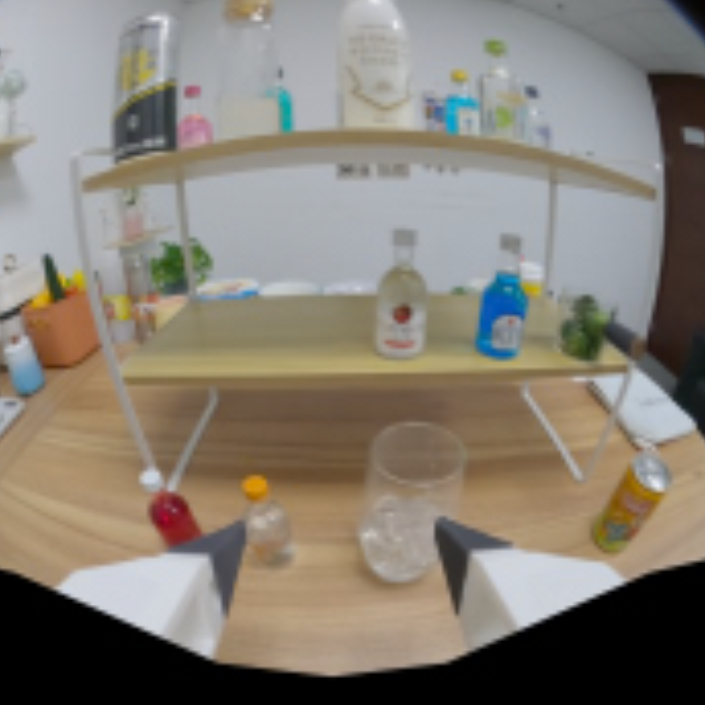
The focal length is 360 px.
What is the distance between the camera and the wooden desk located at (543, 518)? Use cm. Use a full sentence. The wooden desk located at (543, 518) appears at a camera distance of 30.4 cm.
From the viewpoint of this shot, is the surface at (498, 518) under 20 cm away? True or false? False
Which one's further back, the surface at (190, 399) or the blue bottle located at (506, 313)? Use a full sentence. Of the surface at (190, 399) and the blue bottle located at (506, 313), the one farther from the camera is the surface at (190, 399).
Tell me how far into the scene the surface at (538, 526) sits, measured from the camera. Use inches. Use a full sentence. The z-distance from the camera to the surface at (538, 526) is 11.6 in.
